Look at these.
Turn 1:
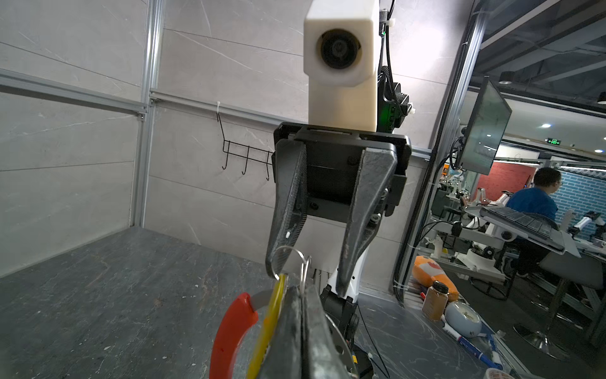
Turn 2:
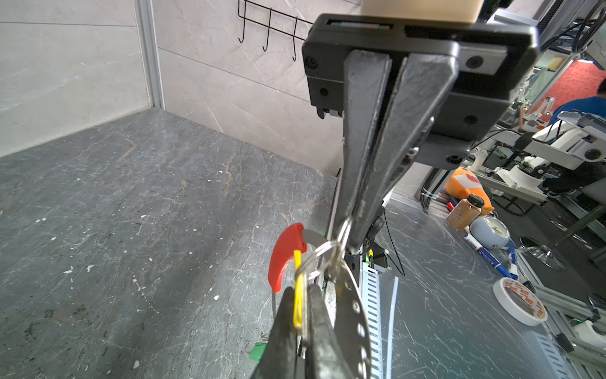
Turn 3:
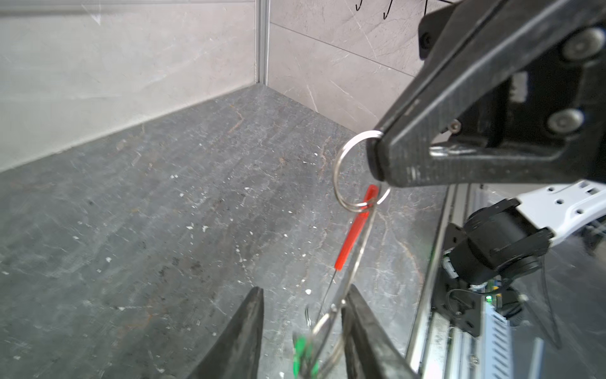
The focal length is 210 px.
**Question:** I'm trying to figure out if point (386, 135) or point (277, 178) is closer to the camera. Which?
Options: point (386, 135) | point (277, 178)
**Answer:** point (386, 135)

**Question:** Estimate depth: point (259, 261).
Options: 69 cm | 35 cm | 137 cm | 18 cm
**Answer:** 35 cm

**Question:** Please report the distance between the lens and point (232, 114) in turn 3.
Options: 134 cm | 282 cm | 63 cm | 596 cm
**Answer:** 63 cm

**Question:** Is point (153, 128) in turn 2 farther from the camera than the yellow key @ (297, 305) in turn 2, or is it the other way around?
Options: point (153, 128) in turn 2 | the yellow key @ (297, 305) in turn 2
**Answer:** point (153, 128) in turn 2

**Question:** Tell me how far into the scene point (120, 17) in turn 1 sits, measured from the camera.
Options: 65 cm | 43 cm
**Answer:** 65 cm

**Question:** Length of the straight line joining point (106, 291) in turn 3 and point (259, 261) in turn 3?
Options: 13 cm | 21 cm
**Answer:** 21 cm

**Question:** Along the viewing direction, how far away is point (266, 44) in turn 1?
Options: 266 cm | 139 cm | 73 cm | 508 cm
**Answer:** 73 cm

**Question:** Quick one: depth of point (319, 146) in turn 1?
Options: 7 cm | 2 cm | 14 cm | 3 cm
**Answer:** 14 cm

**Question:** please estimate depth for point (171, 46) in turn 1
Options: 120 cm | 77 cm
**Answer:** 77 cm

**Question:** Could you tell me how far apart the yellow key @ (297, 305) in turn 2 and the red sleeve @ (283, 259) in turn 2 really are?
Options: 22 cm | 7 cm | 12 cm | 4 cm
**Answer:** 7 cm

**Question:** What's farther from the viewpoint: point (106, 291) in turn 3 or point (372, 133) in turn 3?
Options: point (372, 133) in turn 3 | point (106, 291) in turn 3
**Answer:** point (106, 291) in turn 3

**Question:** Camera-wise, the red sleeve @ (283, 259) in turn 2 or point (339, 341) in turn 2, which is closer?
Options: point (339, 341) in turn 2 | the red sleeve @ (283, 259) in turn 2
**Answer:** point (339, 341) in turn 2

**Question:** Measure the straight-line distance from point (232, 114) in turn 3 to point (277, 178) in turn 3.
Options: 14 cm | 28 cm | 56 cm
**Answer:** 28 cm

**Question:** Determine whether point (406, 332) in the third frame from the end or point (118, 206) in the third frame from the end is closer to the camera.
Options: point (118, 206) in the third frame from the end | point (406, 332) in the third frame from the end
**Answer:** point (406, 332) in the third frame from the end

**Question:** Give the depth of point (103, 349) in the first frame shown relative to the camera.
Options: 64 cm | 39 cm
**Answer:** 39 cm

